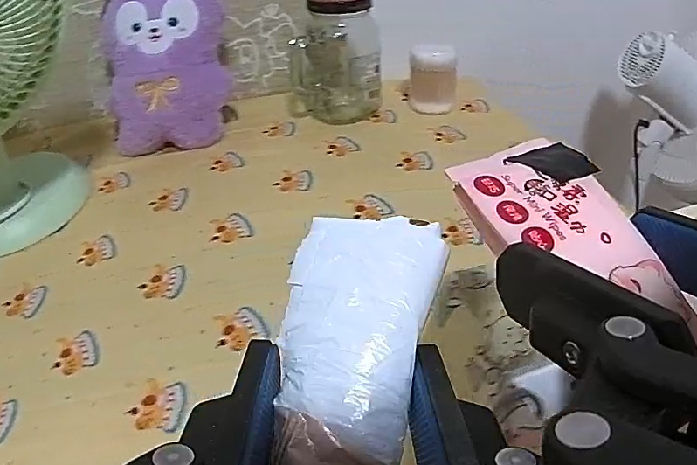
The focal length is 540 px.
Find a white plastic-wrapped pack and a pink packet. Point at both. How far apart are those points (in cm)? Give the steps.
White plastic-wrapped pack: at (363, 283), depth ≈ 11.9 cm
Pink packet: at (572, 219), depth ≈ 13.0 cm
Difference in the image plane ≈ 5.7 cm
Depth difference = 13.0 − 11.9 = 1.1 cm
Straight-line distance = √(difference in the image plane² + depth difference²) = √(5.7² + 1.1²) = 5.8 cm
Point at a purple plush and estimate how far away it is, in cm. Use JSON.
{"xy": [159, 34], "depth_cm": 51.1}
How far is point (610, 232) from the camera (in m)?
0.13
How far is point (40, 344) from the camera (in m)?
0.33
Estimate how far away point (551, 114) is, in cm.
81.9
